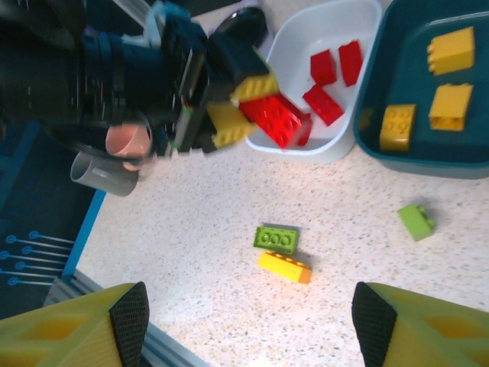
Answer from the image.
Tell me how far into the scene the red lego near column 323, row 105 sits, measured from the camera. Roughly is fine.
~436mm
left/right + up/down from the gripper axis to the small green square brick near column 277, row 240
Right by 42mm and down by 180mm
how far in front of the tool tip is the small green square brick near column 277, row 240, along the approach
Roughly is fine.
~273mm
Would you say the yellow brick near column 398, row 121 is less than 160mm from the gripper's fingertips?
No
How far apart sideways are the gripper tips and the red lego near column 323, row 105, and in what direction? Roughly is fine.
Right by 111mm
